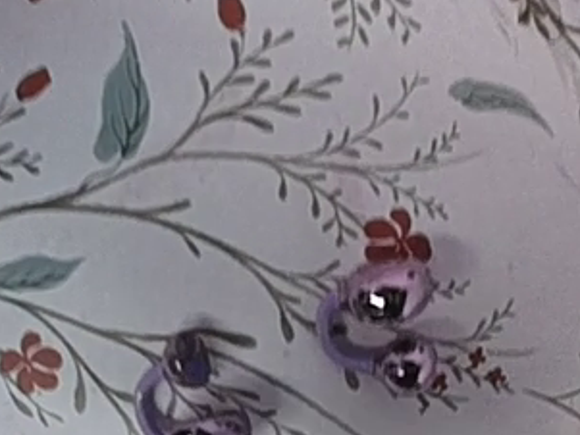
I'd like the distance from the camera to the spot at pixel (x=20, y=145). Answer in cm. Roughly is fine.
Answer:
The camera is 14 cm from the spot at pixel (x=20, y=145).
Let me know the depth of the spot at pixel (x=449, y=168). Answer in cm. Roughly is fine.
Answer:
Estimated at 14 cm.
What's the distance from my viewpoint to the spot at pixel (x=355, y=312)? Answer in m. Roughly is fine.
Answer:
It's about 0.13 m away.
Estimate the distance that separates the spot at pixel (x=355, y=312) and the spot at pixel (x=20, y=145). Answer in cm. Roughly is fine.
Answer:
9 cm
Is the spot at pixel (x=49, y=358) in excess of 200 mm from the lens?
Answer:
no
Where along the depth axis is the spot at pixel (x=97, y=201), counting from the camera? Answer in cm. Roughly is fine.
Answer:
14 cm or so.
